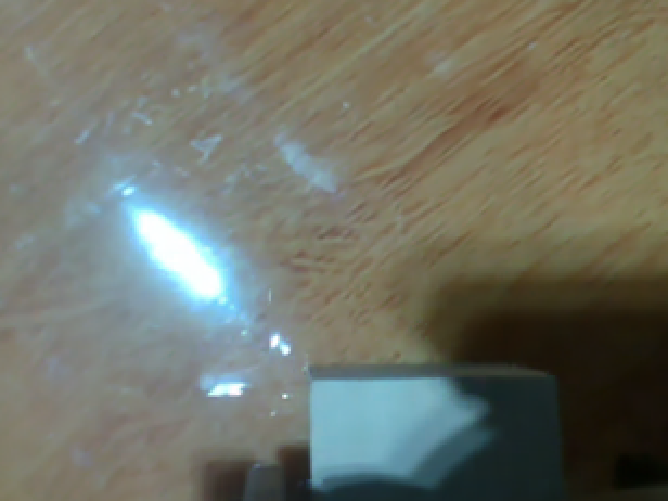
What depth would a depth sensor at the camera report for the surface at <278, 211>?
Answer: 24.3 centimetres
What's the distance from my viewpoint to the surface at <508, 139>?
Answer: 24.4 centimetres
Now find how far the surface at <278, 211> is from the surface at <113, 168>.
Answer: 4.3 centimetres
Is the gap between the camera and the surface at <428, 137> smaller than 50 centimetres?
Answer: Yes
What distance separates the surface at <113, 168> from the camera?
Answer: 24.2 centimetres
